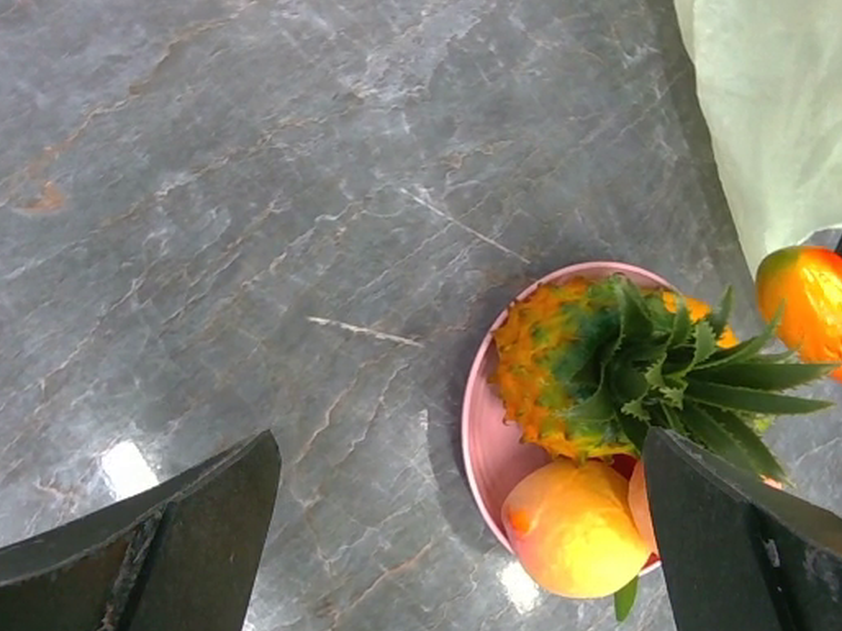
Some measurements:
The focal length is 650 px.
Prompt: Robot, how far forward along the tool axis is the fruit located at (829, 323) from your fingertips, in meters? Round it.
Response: 0.12

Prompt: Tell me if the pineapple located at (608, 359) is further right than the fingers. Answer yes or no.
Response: Yes.

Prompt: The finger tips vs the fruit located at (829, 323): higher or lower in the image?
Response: Lower.

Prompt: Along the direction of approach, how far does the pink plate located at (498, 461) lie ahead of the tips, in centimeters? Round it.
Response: 12

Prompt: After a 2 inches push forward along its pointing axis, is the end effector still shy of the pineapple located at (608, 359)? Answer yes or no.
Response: Yes.

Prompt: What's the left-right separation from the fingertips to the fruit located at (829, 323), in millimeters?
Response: 168 right

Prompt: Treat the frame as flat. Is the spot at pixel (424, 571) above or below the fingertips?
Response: Below.

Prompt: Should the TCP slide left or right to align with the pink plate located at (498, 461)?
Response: right

